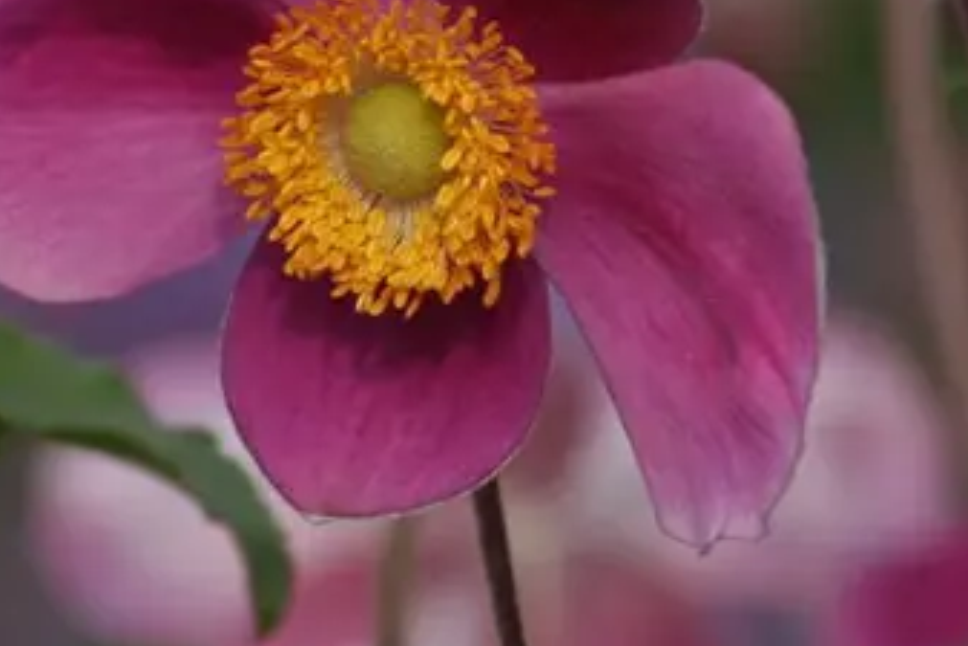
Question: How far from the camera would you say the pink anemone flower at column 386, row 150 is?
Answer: 32.3 centimetres

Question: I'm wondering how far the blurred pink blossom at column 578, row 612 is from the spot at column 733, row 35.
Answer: 5.5 centimetres

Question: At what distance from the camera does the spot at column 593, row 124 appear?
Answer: 31.6 centimetres

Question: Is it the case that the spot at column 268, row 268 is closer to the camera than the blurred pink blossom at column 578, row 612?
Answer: Yes

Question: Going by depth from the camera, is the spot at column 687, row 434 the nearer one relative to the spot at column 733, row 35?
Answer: Yes

